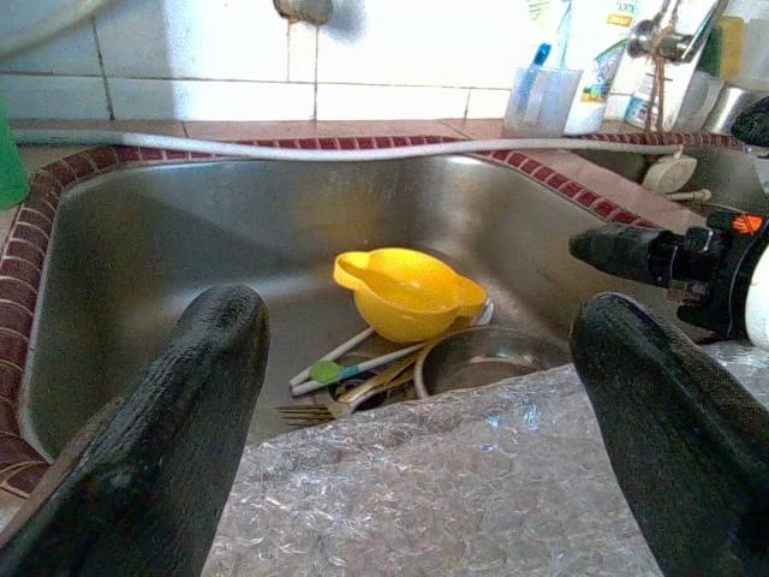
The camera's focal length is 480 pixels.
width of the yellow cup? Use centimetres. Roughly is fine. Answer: 12 cm
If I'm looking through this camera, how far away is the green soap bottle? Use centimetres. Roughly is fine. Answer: 27 cm
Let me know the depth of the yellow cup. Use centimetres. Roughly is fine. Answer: 47 cm
